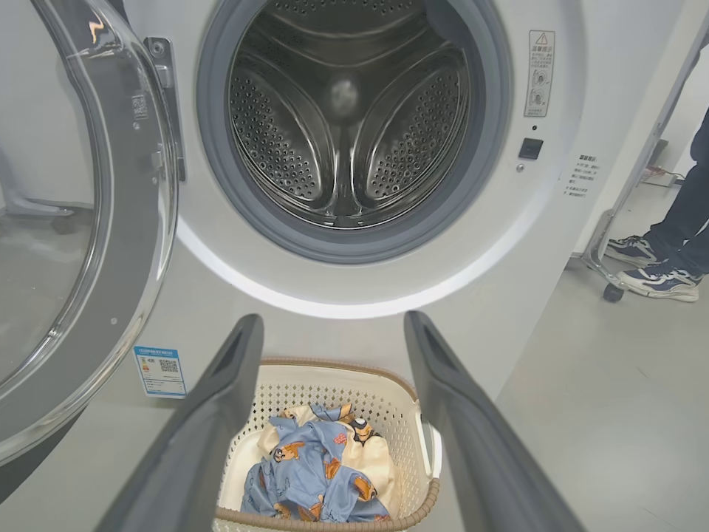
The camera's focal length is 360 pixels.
- Say how far the point at (455,302) is from the point at (622,99). In cm, please. Answer in a sentence.
- They're about 28.4 cm apart.
- Answer this for the image: the point at (188,39) closer to the camera than the point at (141,428)? (Y/N)
- Y
- What's the camera's distance to the point at (206,284)? In cm, please. Tell me briefly.
- Somewhere near 46.9 cm.
- How much extra distance from the camera does the point at (455,302) have compared with the point at (622,99)? In cm, please. Tell me briefly.
- by 12.6 cm
- Quick one: depth of the point at (551,190)? In cm, please. Tell me briefly.
- 43.0 cm.
- Where along the depth axis is the point at (199,338), counting from the camera? In cm, please. Answer in a sentence.
- That's 51.5 cm.
